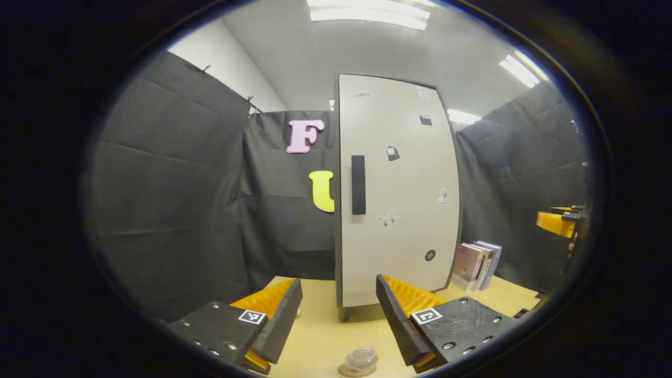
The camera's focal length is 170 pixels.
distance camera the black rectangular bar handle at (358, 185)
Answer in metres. 0.410 metres.
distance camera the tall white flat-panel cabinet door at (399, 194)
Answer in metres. 0.435 metres.
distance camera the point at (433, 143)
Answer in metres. 0.452 metres.
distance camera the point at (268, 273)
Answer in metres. 0.946 metres.
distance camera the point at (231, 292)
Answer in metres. 0.690 metres.
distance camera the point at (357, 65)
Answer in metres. 1.886 metres.
